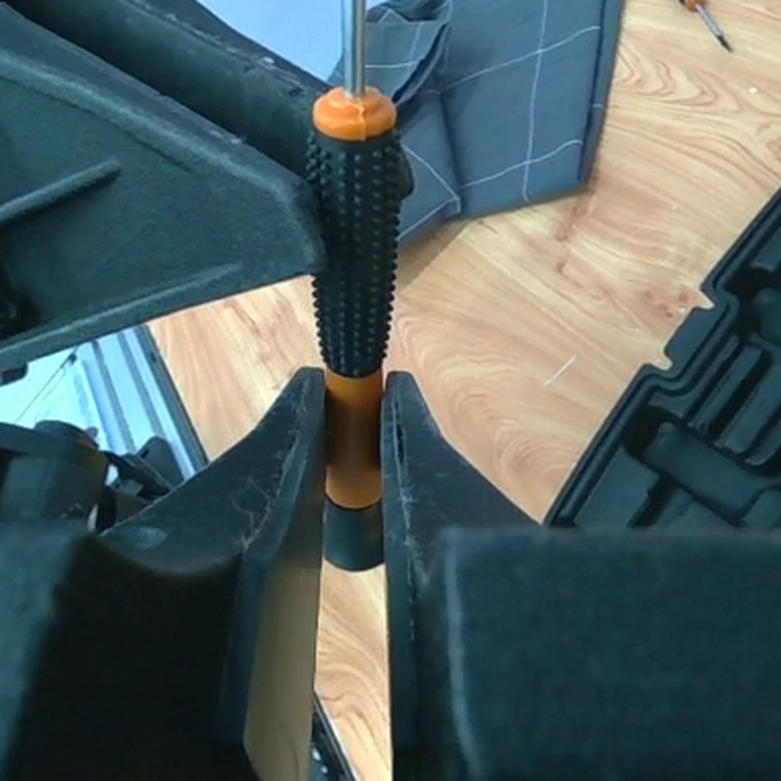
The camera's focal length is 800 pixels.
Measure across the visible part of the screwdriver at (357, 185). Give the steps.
Physical size ≈ 1.3 cm
Opposite edges: (313, 185), (402, 185)
Apparent size = 402 - 313 = 89 px
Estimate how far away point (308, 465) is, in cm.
10.5
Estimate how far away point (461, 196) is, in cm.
51.7
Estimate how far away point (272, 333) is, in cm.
59.8
